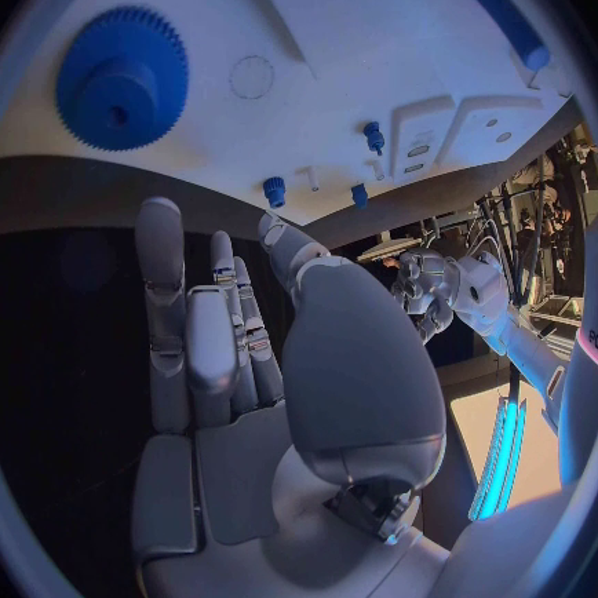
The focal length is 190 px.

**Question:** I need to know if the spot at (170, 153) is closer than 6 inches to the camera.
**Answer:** yes

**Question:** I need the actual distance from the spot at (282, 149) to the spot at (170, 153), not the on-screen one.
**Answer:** about 3.4 inches

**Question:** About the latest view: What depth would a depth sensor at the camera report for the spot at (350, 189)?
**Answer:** about 9.2 inches

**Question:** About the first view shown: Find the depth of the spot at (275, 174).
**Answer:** about 6.3 inches

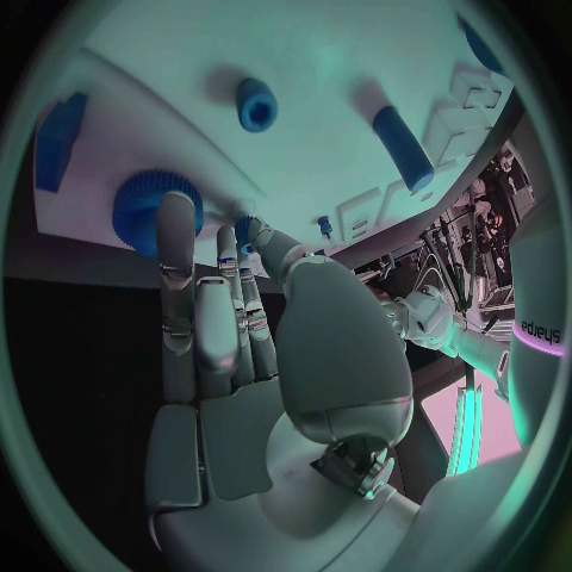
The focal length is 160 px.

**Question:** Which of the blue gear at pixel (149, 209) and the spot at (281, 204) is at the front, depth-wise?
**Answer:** the blue gear at pixel (149, 209)

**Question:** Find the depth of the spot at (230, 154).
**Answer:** about 2.6 inches

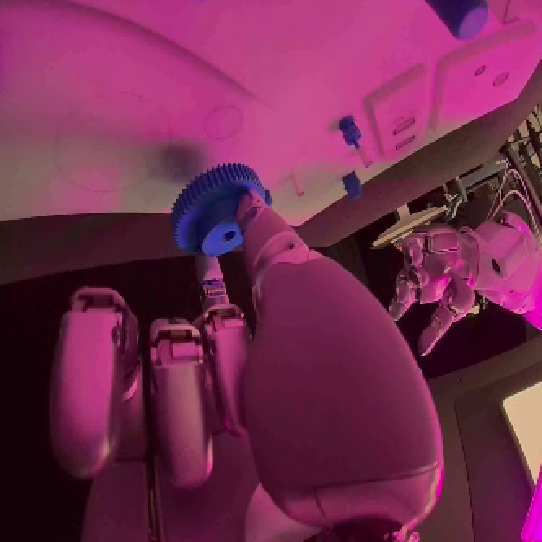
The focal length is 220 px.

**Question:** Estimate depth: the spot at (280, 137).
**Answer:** about 6.0 inches

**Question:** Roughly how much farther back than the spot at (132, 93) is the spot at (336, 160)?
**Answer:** about 5.5 inches

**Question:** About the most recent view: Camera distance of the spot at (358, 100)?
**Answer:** about 5.4 inches

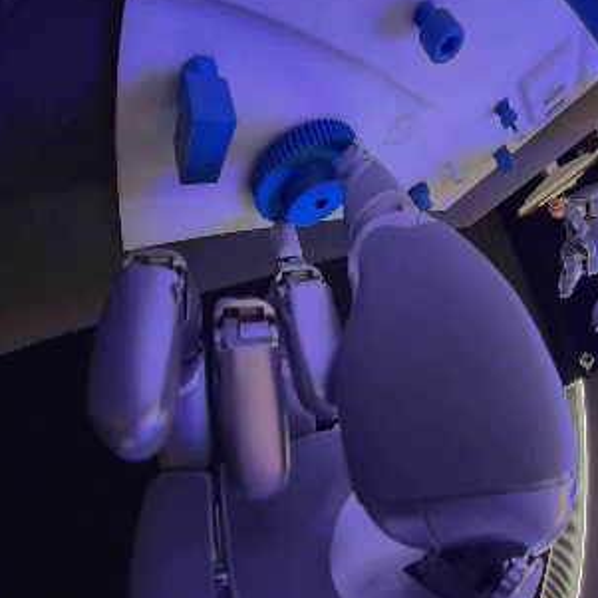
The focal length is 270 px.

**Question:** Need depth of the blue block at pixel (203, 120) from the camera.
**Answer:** about 2.4 inches

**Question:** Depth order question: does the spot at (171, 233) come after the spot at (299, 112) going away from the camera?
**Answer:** yes

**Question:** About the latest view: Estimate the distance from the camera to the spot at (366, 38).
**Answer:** about 2.7 inches

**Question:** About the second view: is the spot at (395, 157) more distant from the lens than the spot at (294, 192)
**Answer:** no

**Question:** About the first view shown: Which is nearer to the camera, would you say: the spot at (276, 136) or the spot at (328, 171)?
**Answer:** the spot at (276, 136)

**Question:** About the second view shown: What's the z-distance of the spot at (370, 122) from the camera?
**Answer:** about 2.5 inches

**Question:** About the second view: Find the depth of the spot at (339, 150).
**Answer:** about 3.3 inches

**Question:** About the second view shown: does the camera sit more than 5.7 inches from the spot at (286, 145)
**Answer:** no

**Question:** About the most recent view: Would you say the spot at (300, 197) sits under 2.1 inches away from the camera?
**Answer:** no

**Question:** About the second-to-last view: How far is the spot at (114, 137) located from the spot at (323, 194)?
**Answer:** about 9.9 inches

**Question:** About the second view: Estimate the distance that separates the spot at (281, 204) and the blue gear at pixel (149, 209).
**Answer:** about 3.8 inches

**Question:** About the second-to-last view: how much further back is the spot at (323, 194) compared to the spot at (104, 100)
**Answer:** about 8.7 inches

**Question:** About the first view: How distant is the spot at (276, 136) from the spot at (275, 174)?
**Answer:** about 1.9 inches

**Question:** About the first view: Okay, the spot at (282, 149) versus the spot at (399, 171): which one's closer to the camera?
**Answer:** the spot at (282, 149)

